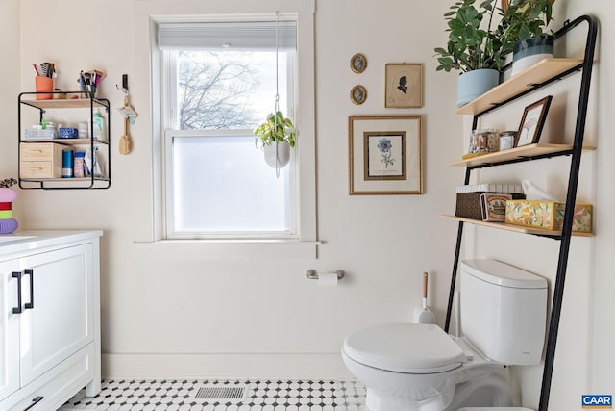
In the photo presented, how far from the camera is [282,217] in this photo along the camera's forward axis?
82.7 inches

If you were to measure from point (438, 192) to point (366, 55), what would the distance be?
86cm

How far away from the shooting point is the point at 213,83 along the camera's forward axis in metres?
2.10

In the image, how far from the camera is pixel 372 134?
6.41ft

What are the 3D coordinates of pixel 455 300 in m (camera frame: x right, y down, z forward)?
(0.80, 0.52, 1.91)

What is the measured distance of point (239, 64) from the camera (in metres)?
2.09

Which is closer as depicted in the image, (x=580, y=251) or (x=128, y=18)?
(x=580, y=251)

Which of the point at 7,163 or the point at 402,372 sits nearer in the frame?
the point at 402,372

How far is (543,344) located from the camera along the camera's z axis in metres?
1.31

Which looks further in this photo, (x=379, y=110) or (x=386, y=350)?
(x=379, y=110)

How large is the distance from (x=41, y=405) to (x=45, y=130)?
1.34 metres

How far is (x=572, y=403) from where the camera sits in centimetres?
120

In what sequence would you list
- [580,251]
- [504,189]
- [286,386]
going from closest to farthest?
[580,251] → [504,189] → [286,386]

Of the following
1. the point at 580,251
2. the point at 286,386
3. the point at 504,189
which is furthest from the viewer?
the point at 286,386

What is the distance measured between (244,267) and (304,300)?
39cm

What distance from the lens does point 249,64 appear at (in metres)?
2.09

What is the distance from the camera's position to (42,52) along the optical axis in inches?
78.7

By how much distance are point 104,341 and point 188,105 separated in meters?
1.46

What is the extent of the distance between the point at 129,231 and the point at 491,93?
6.39ft

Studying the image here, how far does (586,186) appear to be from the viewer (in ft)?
3.71

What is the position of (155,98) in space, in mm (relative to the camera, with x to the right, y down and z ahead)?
(-879, -616, 2027)

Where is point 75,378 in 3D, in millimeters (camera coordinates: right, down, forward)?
(-1139, 849, 1725)

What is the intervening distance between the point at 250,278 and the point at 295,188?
0.58 meters
